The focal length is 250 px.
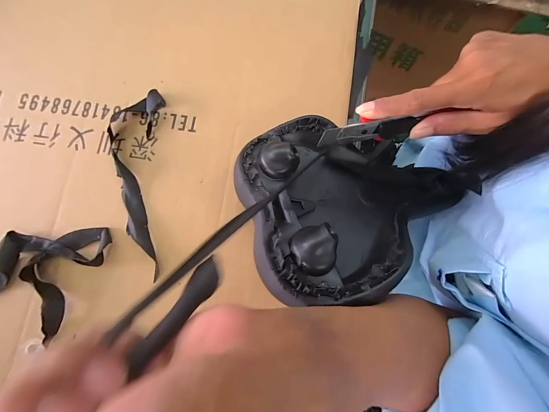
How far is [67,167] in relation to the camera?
11.09 inches

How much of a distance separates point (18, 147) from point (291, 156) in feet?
1.034

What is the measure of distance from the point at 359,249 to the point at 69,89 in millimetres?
371

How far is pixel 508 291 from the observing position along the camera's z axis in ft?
0.517

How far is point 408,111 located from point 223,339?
20.9 centimetres

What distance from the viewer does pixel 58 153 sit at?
28.3 cm

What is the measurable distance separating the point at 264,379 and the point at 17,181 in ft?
1.169

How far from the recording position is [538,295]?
5.50 inches

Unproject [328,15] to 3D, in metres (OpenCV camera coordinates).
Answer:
(0.082, -0.286, 0.376)

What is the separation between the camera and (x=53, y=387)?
76 mm

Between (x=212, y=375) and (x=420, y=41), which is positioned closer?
(x=212, y=375)

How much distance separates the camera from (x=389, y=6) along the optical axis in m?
0.714

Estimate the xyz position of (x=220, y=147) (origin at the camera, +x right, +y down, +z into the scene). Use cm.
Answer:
(-6.2, -6.7, 28.8)

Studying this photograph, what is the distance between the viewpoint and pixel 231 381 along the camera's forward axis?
78mm

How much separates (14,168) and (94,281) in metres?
0.165

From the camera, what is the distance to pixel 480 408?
143 millimetres

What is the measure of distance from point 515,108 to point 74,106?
42.0 cm

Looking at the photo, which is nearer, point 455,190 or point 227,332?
point 227,332

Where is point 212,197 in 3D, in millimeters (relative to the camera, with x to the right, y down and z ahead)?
(-70, -9, 281)

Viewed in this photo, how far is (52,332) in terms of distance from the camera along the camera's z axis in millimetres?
243

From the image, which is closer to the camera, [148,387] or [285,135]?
[148,387]

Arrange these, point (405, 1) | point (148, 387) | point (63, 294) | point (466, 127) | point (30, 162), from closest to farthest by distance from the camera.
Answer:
point (148, 387)
point (466, 127)
point (63, 294)
point (30, 162)
point (405, 1)

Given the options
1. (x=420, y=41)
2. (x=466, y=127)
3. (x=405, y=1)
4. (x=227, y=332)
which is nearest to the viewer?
(x=227, y=332)
